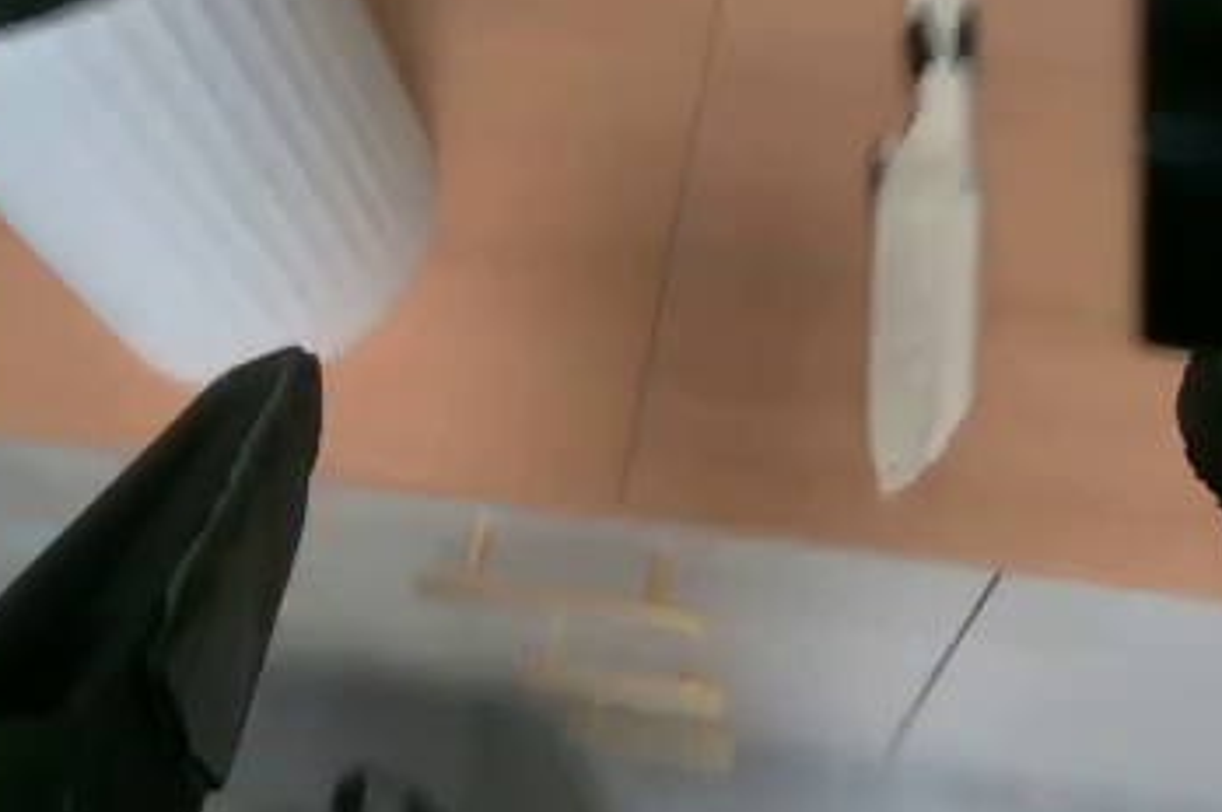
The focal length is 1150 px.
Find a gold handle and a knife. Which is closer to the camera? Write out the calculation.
Gold handle: pixel (463, 582), depth ~ 56.5 cm
Knife: pixel (926, 162), depth ~ 47.6 cm
Depths: 47.6 < 56.5
Closer: knife
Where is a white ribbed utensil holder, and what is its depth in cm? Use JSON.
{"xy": [176, 124], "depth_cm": 33.2}
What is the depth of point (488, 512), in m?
0.45
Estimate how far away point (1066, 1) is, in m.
0.52
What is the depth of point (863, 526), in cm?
43.2
